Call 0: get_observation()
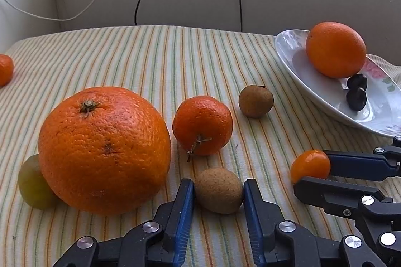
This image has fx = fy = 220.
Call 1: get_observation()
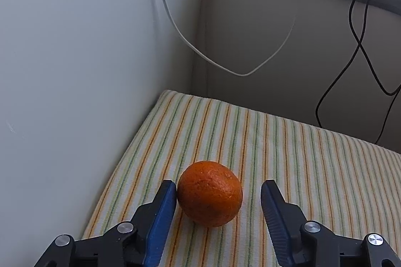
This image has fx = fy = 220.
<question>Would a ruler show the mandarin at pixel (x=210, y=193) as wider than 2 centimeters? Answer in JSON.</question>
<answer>{"value": true}</answer>
